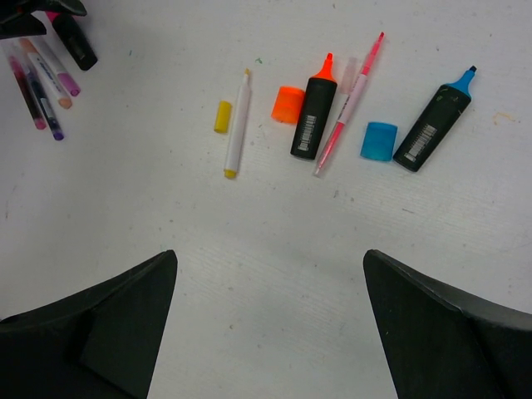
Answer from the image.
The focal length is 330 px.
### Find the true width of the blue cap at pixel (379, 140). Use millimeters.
about 26 millimeters

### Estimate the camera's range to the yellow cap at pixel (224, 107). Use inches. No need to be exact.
about 13 inches

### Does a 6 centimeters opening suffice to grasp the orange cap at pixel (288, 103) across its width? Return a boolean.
true

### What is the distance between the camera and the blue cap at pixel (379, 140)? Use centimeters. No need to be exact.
about 28 centimeters

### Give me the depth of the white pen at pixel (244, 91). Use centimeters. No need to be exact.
about 33 centimeters

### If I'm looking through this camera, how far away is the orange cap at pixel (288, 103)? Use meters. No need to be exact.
about 0.31 meters

